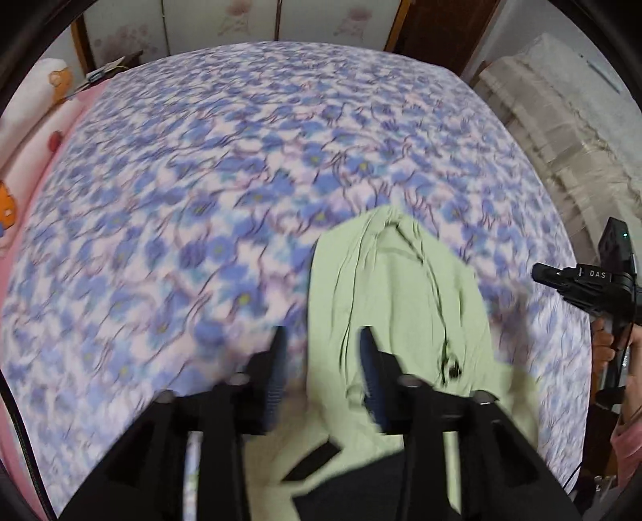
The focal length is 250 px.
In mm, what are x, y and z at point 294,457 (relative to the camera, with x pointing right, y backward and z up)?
(-28, -219, -207)

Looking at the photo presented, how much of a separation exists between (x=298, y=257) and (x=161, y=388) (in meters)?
0.240

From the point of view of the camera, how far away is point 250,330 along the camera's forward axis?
0.270 m

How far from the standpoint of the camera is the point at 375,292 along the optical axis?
0.943ft

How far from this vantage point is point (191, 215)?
12.35 inches

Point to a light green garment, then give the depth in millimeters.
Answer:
[401,305], 285 millimeters

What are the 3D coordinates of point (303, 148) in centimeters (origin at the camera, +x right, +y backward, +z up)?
(-2.7, -38.6, 20.9)

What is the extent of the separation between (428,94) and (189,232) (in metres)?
0.754

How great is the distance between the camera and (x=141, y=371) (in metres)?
0.229

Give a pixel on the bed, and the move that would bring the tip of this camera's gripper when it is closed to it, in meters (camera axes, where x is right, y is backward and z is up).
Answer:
(241, 168), offset (-0.123, -0.224, 0.197)

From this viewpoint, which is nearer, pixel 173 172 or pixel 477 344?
pixel 477 344

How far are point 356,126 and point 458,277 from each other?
1.139ft

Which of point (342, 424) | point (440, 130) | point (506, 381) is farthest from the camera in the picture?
point (440, 130)

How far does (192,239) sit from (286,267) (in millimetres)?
136

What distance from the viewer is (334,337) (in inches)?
10.03

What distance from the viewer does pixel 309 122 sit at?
420 millimetres

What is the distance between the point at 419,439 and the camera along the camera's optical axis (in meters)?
0.050

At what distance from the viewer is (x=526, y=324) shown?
0.323m

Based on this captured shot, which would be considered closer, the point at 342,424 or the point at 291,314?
the point at 342,424
